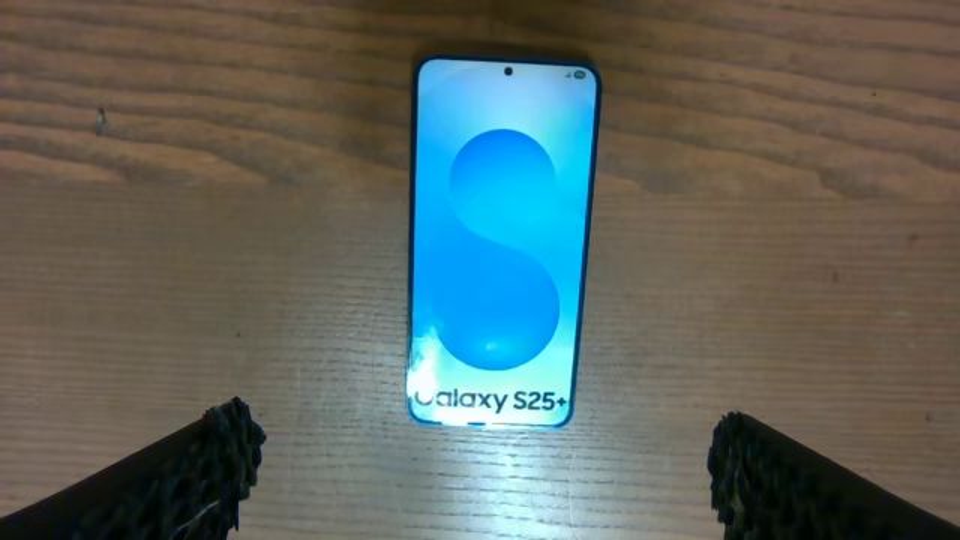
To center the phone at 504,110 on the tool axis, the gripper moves 9 mm right and 44 mm up.
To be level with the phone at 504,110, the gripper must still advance 131 mm.
